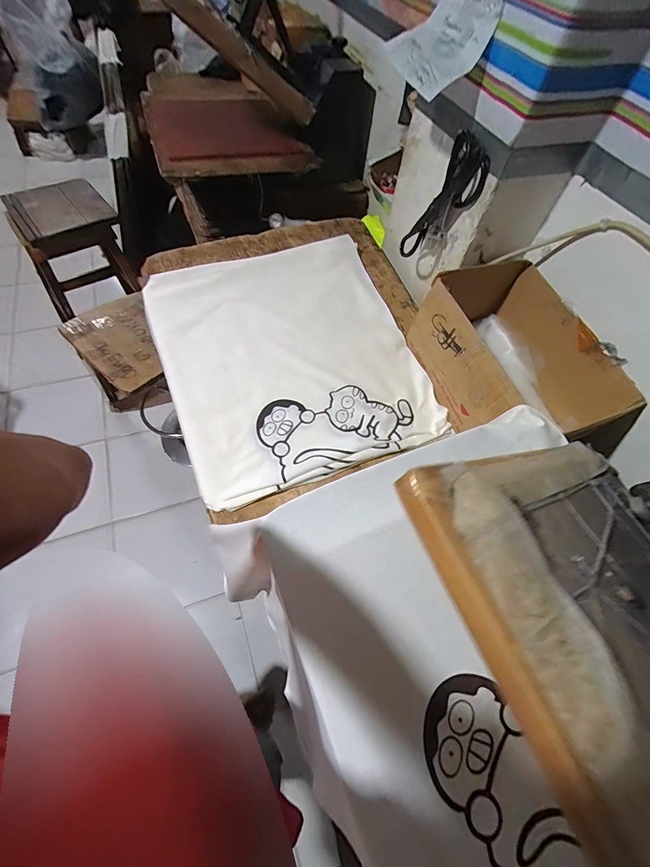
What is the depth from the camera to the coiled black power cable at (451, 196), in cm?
70.8
